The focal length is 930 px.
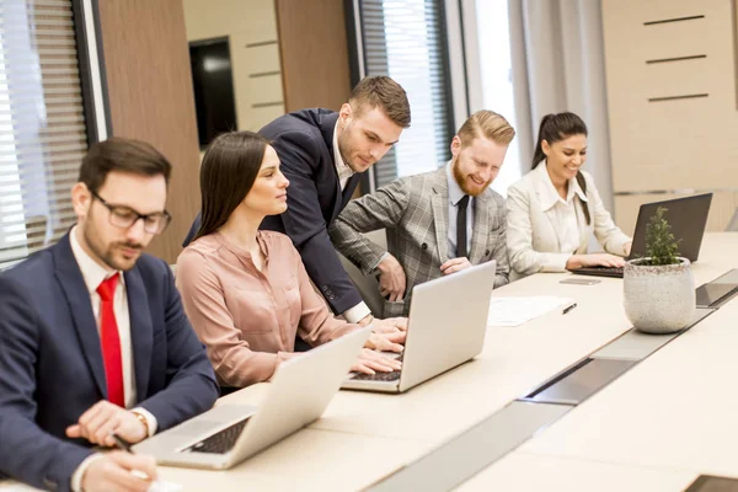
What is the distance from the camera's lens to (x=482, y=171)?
3.37 metres

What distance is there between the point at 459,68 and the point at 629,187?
1.39 m

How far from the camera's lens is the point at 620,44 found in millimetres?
5219

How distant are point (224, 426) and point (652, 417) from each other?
82 cm

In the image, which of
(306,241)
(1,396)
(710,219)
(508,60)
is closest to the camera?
(1,396)

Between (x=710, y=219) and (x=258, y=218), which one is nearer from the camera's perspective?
(x=258, y=218)

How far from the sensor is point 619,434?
166 cm

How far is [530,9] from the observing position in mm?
5762

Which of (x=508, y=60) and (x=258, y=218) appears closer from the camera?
(x=258, y=218)

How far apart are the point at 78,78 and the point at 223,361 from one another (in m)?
1.99

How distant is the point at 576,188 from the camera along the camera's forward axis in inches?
154

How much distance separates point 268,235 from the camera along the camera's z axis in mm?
2545

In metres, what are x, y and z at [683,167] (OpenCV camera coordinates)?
(1.74, -0.43, 5.13)

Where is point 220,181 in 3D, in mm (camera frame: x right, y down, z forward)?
(-384, -167, 2406)

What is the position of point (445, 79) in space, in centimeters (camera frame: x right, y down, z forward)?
(49, -107, 596)

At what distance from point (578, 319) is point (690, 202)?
0.91m

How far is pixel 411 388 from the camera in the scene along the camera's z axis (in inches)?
81.6

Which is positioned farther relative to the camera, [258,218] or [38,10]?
[38,10]

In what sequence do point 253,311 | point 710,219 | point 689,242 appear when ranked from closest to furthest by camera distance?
point 253,311 → point 689,242 → point 710,219

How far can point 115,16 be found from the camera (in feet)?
12.7

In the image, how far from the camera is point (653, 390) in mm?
1921

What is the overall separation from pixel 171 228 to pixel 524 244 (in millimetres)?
1577

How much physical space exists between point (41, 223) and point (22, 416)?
7.10 feet
